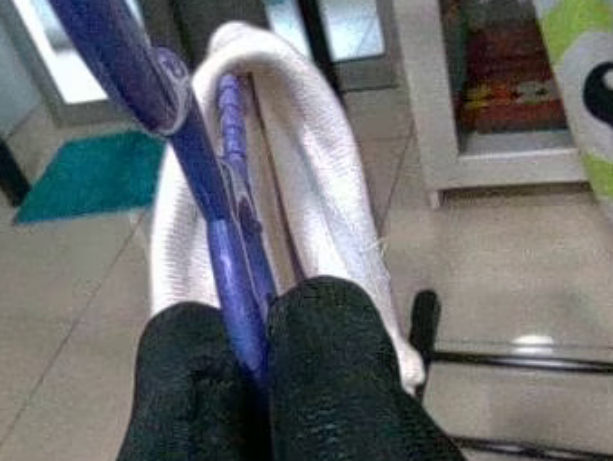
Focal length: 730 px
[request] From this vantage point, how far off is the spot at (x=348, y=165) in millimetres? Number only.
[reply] 164
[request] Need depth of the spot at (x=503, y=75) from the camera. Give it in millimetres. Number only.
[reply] 1197
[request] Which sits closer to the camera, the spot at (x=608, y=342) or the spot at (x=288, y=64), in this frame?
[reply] spot at (x=288, y=64)
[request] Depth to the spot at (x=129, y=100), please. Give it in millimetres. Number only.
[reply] 70
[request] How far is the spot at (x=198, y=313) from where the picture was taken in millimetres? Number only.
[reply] 92
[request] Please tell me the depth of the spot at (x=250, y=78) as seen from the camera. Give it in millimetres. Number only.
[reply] 149
